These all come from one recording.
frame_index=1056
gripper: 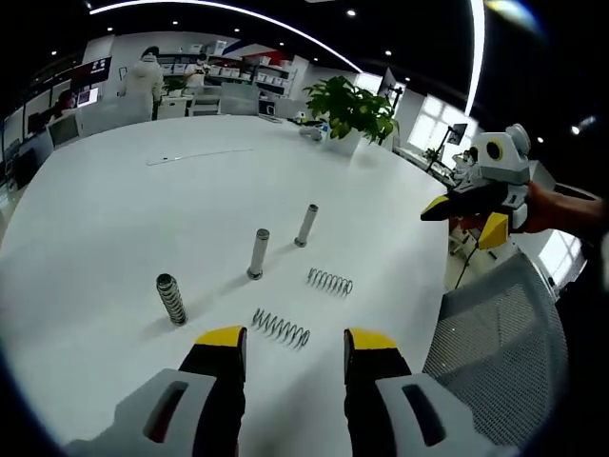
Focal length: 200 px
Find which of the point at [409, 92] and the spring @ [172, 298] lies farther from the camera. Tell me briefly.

That's the point at [409, 92].

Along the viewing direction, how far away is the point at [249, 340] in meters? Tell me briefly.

Looks like 0.152 metres.

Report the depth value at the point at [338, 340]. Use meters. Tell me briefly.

About 0.173 metres from the camera.

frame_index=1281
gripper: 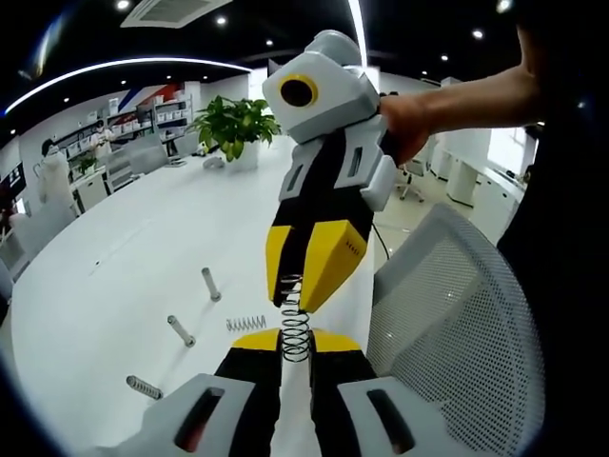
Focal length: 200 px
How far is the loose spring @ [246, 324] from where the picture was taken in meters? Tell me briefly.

The camera is 0.245 metres from the loose spring @ [246, 324].

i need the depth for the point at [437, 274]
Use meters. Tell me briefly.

It's roughly 0.214 metres from the lens.

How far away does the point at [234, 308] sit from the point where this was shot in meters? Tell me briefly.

0.265 metres from the camera.

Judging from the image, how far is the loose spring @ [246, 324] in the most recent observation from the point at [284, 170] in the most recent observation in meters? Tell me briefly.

It's about 0.681 metres.

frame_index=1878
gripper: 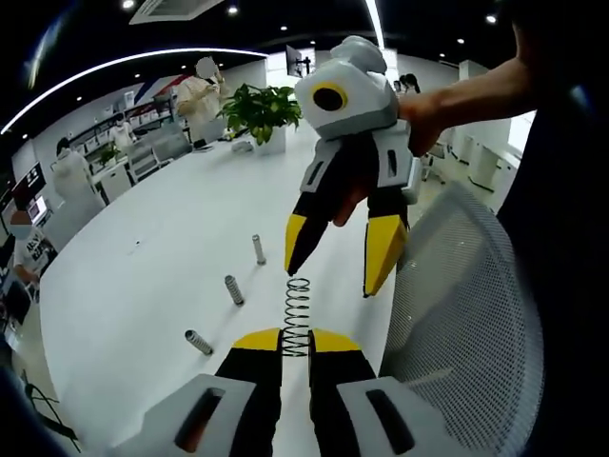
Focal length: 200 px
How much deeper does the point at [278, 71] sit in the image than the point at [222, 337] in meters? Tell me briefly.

I'd say 4.098 metres.

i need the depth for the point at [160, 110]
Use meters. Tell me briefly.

The depth is 2.716 metres.

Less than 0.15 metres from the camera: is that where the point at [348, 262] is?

No

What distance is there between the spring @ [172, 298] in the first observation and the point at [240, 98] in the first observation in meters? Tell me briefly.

Around 2.300 metres, point to point.

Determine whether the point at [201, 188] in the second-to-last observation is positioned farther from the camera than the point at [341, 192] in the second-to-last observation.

Yes

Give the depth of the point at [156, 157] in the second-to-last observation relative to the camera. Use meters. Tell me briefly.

The point at [156, 157] in the second-to-last observation sits about 1.627 metres away.

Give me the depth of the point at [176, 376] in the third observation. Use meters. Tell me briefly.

Close to 0.186 metres.

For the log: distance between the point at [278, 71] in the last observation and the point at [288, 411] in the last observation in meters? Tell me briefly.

approx 6.535 metres

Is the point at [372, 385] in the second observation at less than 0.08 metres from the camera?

Yes

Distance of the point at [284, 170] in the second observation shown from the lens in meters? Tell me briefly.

I'd say 0.799 metres.

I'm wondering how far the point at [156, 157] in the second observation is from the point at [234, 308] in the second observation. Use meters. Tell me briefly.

2.199 metres or so.

